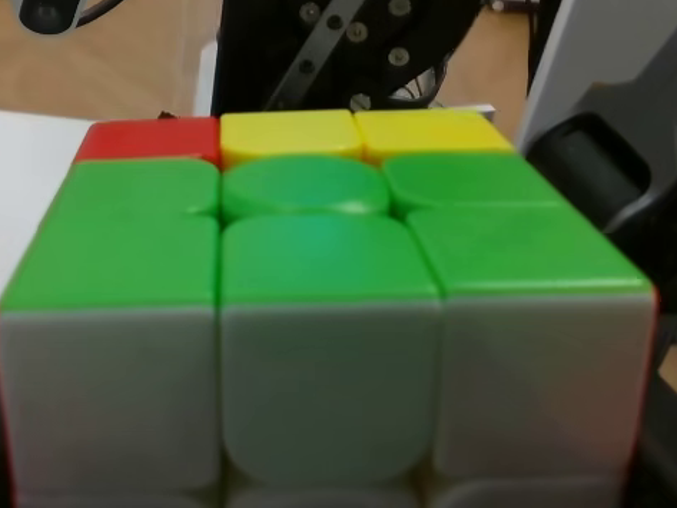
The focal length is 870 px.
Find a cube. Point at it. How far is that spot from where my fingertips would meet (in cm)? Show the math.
Where the fingertips would meet: at (301, 369), depth: about 12.0 cm
Cube: at (329, 296), depth: about 7.3 cm
Ahead = object depth - fingertip depth = 7.3 - 12.0 = -4.7 cm
Right of the fingertips: about 0.1 cm
Down from the fingertips: about -1.7 cm
Total distance = sqrt(ahead^2 + right^2 + down^2) = sqrt((-4.7)^2 + 0.1^2 + (-1.7)^2) = 5.0 cm
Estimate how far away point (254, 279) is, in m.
0.075
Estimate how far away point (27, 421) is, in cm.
7.4
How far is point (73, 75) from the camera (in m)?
2.156
